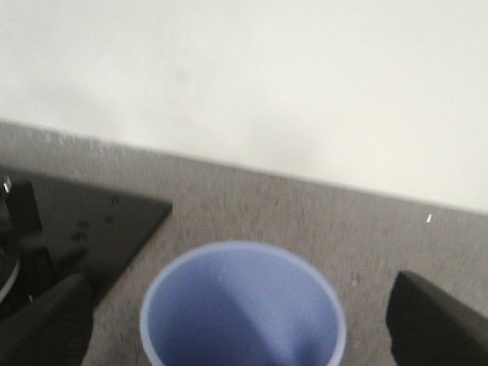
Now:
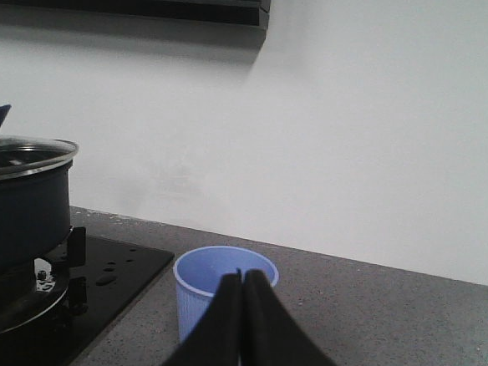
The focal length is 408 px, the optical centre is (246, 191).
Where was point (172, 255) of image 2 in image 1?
[170, 206]
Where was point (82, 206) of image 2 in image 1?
[54, 131]
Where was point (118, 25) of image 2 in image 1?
out of view
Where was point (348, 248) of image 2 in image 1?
[415, 187]
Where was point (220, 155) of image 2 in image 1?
[232, 56]
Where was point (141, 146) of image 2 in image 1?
[117, 44]
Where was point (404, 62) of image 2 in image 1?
out of view
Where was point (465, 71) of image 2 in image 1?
out of view
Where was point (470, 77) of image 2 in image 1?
out of view
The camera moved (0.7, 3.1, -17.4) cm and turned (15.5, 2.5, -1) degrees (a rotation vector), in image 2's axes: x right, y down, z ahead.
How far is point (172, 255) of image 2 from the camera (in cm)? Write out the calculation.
Same point in image 1: (170, 206)
Lens distortion: small
Corrected for the turn = (170, 206) rotated by (-15.5, -2.5, 1) degrees = (146, 320)
Disparity in y = 320 − 255 = 65 px
Pixels from centre = 320 − 191 = 129 px
Depth = (focal length × move down − pixels from centre × move ahead) ÷ disparity = (408 × 3.1 − 129 × (-17.4)) ÷ 65 = (1264.8 − (-2244.6)) ÷ 65 = 3509.4 ÷ 65 = 54.0 cm
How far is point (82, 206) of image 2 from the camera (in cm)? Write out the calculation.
Same point in image 1: (54, 131)
Lens distortion: small
Corrected for the turn = (54, 131) rotated by (-15.5, -2.5, 1) degrees = (33, 238)
Disparity in x = 33 − 82 = -49 px
Pixels from centre = 33 − 246 = -213 px
Depth = (focal length × move right − pixels from centre × move ahead) ÷ disparity = (408 × 0.7 − (-213) × (-17.4)) ÷ (-49) = (285.6 − 3706.2) ÷ (-49) = -3420.6 ÷ (-49) = 69.8 cm
